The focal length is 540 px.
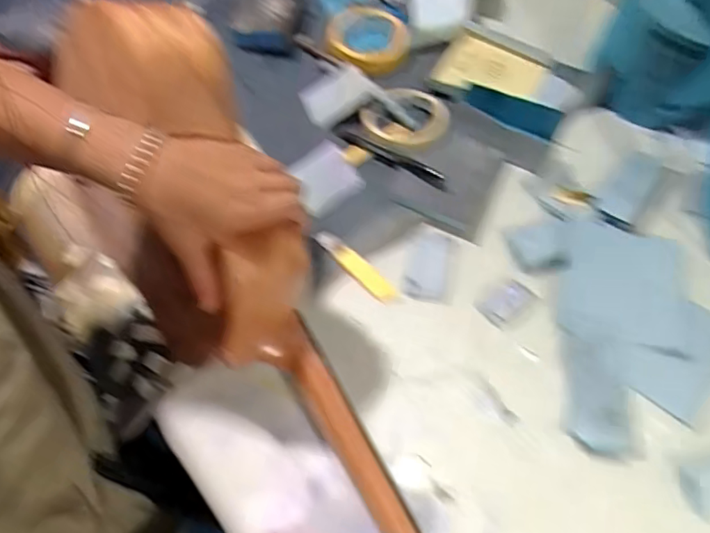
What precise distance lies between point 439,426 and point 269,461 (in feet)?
0.519

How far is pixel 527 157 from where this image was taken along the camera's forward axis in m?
0.634

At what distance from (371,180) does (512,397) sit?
0.918ft

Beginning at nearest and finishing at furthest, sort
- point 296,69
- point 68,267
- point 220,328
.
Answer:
point 220,328 < point 68,267 < point 296,69

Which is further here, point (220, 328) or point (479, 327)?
point (479, 327)

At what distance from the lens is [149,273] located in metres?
0.470

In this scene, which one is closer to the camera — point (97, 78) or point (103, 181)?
point (103, 181)

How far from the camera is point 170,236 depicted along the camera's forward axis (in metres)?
0.361

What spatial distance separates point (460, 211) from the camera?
590mm

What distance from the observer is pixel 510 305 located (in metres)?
0.553

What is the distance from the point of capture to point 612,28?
657mm

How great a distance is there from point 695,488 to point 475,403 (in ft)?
0.645

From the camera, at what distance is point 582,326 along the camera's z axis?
21.36 inches

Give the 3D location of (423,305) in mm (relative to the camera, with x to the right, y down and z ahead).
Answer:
(71, 41, 556)

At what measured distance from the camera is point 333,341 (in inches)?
21.09

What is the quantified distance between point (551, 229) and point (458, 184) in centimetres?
11.2

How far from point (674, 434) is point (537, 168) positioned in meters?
0.313

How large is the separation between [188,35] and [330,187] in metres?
0.249

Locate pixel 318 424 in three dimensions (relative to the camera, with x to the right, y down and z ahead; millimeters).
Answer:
(-30, 130, 443)

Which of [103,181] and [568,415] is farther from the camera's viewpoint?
[568,415]

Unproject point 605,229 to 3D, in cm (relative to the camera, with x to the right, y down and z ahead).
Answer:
(27.1, -3.9, 58.4)

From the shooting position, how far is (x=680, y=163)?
62.0cm

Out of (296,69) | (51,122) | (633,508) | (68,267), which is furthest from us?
(296,69)
